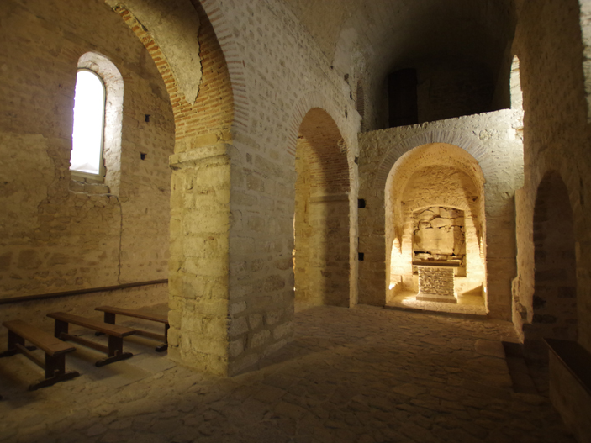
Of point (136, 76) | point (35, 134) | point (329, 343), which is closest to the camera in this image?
point (329, 343)

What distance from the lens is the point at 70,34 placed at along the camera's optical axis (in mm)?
5750

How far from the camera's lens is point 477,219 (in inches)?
368

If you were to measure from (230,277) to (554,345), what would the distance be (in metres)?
3.06

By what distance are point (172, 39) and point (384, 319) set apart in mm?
5458

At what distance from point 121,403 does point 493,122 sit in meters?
7.42

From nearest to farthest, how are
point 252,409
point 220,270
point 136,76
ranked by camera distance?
point 252,409
point 220,270
point 136,76

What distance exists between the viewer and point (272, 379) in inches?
131

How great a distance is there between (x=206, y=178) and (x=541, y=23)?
13.8ft

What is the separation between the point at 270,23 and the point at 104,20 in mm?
4115

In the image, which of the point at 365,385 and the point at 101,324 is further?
the point at 101,324

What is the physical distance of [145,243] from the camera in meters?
7.01

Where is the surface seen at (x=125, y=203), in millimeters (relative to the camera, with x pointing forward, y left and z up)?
(6645, 3496, 365)

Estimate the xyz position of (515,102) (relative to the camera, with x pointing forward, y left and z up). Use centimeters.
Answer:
(643, -453, 245)

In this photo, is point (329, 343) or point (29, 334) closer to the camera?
point (29, 334)

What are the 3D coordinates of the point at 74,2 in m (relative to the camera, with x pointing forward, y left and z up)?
(5.80, 3.96, 3.93)

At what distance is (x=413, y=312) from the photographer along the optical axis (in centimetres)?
664

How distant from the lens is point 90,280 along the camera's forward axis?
598 cm

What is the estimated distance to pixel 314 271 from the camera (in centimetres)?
740

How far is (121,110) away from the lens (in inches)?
260

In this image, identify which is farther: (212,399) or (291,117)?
(291,117)

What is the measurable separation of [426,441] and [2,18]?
25.2ft

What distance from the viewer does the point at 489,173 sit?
6.27 metres
